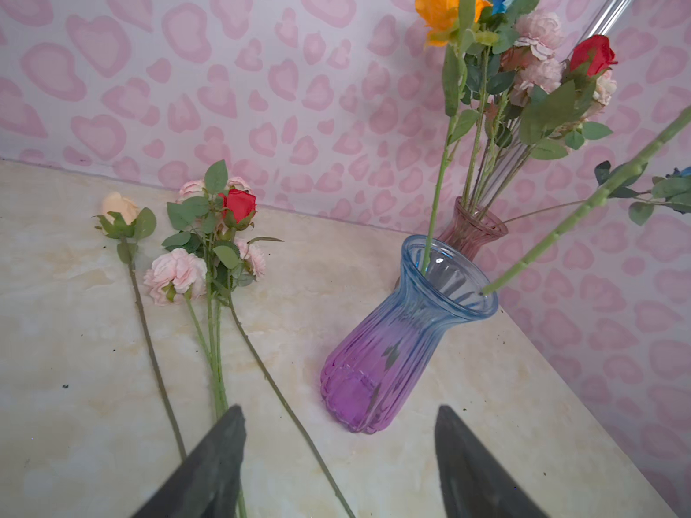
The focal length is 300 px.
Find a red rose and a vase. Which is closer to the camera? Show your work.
Red rose: pixel (593, 49), depth ≈ 40.9 cm
Vase: pixel (373, 368), depth ≈ 31.9 cm
Depths: 31.9 < 40.9
Answer: vase
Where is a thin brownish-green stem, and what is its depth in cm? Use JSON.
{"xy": [244, 335], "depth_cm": 39.1}
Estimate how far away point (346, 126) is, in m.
0.635
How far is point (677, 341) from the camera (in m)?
0.549
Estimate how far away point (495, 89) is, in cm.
43.6
